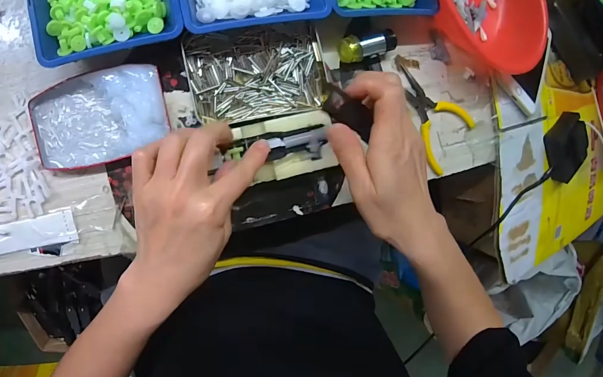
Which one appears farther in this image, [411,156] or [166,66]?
[166,66]

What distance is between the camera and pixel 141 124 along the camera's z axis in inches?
10.89

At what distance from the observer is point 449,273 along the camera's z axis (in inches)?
11.26

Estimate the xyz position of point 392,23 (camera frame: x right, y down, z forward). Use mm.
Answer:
(103, -166, 343)

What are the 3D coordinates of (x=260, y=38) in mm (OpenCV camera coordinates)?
(-30, -129, 296)

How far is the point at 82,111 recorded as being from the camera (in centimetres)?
27.1

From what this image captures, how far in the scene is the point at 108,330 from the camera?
0.786ft

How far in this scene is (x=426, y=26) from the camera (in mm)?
359

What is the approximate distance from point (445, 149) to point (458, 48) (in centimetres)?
11.9

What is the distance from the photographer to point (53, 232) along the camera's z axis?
0.279m

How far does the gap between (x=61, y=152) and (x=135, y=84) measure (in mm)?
96

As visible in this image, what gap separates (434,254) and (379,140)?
4.12 inches

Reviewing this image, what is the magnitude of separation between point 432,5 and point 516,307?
2.491ft

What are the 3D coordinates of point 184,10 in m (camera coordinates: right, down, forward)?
(-0.081, -0.136, 0.240)

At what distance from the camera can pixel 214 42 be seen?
0.938 ft

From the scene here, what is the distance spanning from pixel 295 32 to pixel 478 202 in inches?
16.14

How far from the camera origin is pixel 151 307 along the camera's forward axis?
0.241 meters

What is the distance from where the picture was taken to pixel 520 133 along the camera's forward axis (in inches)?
16.46

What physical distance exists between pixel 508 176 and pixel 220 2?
399mm
